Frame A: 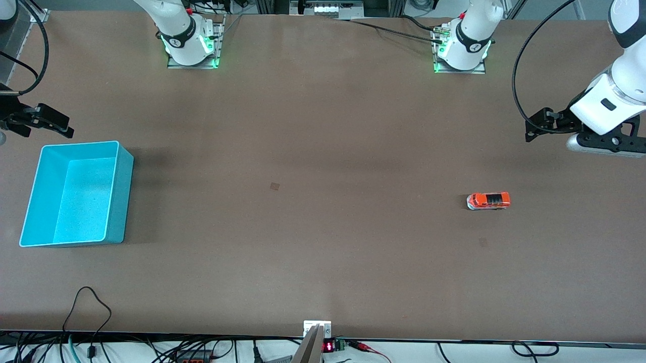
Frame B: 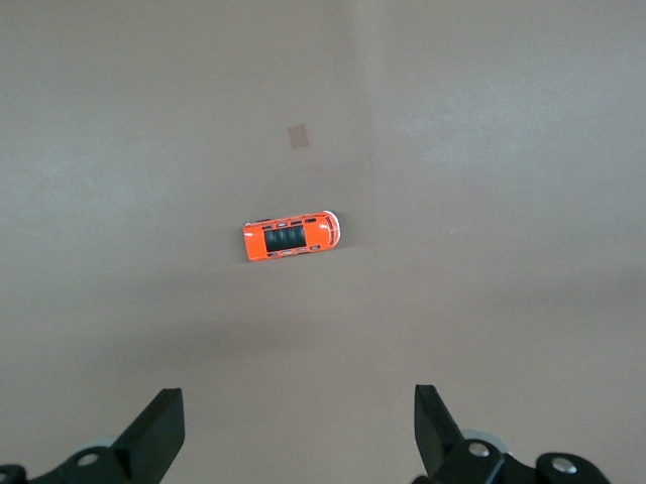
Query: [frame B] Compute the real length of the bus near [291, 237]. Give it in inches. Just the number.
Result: 4.8
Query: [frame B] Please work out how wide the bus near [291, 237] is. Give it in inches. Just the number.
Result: 1.9
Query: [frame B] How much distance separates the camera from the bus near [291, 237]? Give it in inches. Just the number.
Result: 19.3
